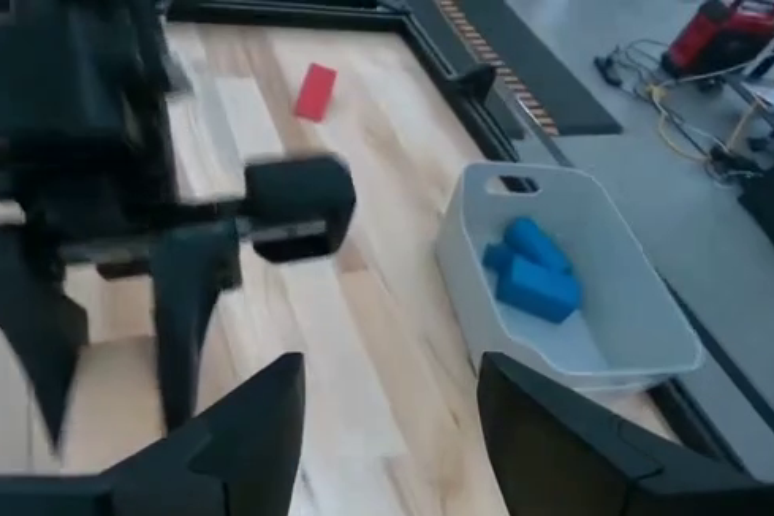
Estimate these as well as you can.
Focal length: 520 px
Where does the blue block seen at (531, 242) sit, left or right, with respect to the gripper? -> Right, that's it.
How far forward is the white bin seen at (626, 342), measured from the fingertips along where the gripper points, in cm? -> Still 27.5 cm.
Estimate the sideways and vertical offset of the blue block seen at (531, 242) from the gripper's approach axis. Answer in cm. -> It's 15.1 cm to the right and 6.6 cm down in the gripper's frame.
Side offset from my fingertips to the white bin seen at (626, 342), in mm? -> It comes to 214 mm to the right.
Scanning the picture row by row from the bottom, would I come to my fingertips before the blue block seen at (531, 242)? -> Yes.
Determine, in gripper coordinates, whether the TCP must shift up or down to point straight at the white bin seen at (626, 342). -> For pointing at the white bin seen at (626, 342), the required vertical shift in the gripper's frame is down.
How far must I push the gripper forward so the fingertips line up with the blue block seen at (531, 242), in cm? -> About 34.2 cm.
